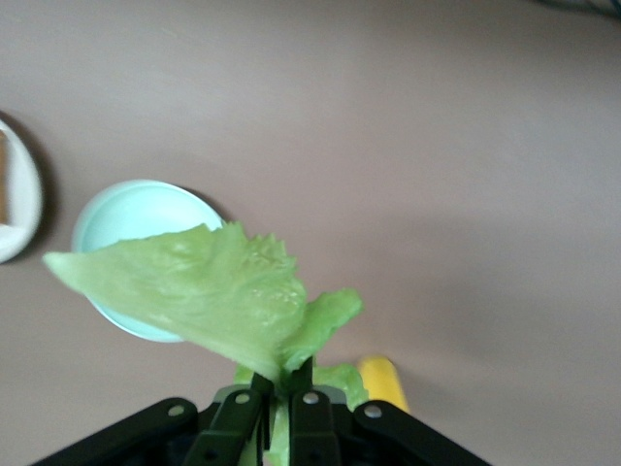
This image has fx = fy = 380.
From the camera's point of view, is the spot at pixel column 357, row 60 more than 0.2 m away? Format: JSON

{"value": true}

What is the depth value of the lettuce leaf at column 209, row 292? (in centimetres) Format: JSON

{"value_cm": 13.4}

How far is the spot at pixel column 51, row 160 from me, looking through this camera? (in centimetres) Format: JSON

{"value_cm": 45.2}

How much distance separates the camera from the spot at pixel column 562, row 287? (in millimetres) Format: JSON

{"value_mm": 454}

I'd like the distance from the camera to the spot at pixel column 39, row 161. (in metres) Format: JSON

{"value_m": 0.453}

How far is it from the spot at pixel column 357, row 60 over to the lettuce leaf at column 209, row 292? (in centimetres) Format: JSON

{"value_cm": 35.9}

